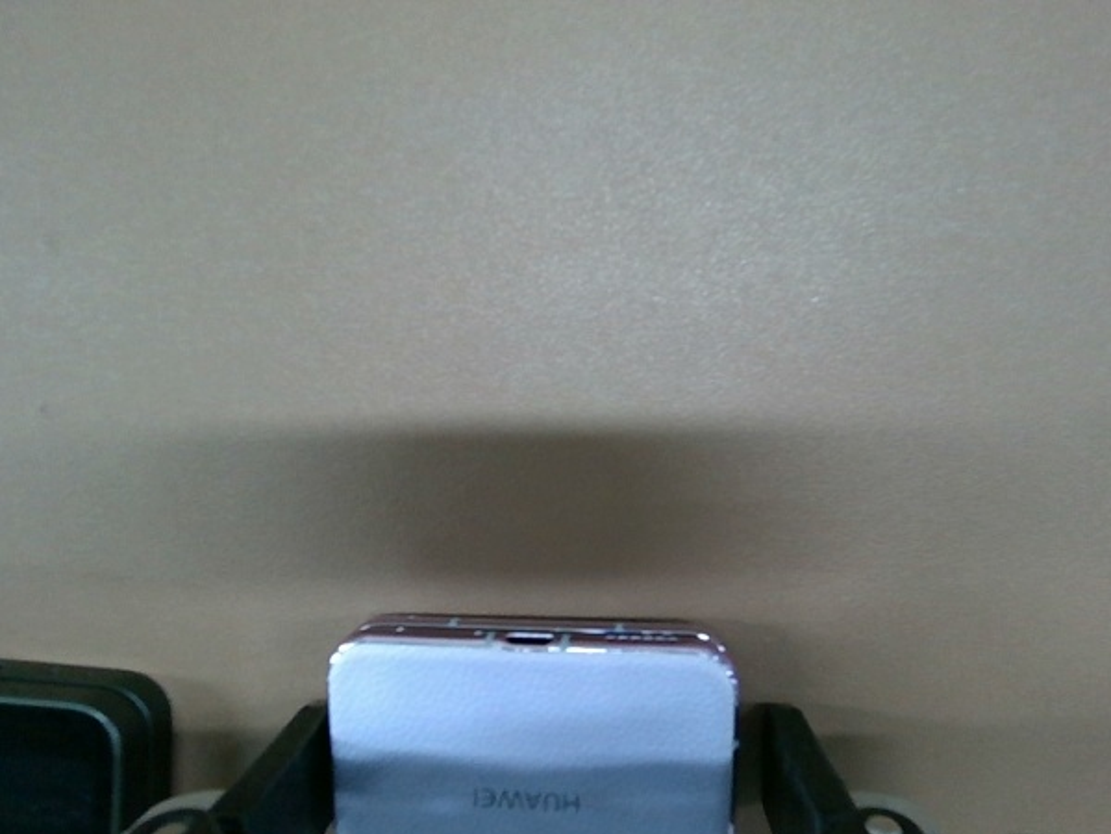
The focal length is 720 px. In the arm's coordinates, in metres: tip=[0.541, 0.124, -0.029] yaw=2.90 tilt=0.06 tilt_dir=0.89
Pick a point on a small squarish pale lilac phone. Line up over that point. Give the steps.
Small squarish pale lilac phone: pixel (534, 760)
Going straight down, the gripper lands at: (553, 724)
Offset right in the picture ≈ 0.000 m
Offset up in the picture ≈ 0.012 m, ignoring height (the point only appears below the landing spot because of the viewpoint)
Picture right, in the arm's axes = (cos(yaw), sin(yaw)) = (cos(2.90), sin(2.90)) = (-0.971, 0.239)
Picture up, in the arm's axes = (-sin(yaw), cos(yaw)) = (-0.239, -0.971)
Move = offset right × picture right + offset up × picture up = 0.000 × (-0.971, 0.239) + 0.012 × (-0.239, -0.971) = (-0.003, -0.012) m
New position = tip + move = (0.541, 0.124) + (-0.003, -0.012) = (0.538, 0.112) m
Distance to move = √((-0.003)² + (-0.012)²) = 0.012 m
Lined up to begin with (within 0.02 m)? 0.012 < 0.02, so yes
